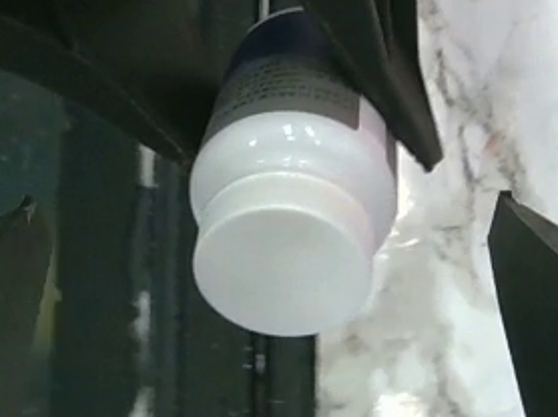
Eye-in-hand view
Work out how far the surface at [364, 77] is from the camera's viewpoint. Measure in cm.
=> 18.6
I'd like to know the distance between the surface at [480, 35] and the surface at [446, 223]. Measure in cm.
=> 9.6
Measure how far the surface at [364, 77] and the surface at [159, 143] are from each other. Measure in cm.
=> 5.8
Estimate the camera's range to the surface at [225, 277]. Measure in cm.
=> 17.3
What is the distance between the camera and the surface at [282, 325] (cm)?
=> 18.1
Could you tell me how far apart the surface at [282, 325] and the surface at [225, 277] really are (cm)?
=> 1.8
